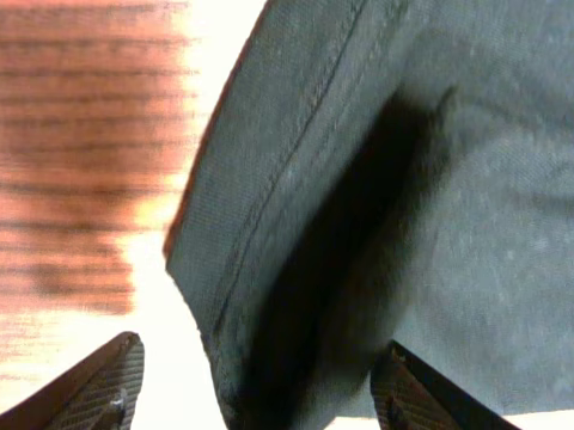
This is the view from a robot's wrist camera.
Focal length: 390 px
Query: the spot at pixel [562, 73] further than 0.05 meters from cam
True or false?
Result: true
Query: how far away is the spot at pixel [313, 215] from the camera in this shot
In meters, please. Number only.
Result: 0.114
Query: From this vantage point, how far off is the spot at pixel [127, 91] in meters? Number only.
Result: 0.085
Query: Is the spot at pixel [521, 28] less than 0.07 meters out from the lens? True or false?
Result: false
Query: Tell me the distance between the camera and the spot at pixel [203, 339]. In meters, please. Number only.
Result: 0.112
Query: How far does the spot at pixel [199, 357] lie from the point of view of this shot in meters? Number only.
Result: 0.116
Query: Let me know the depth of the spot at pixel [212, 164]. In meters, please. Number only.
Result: 0.097
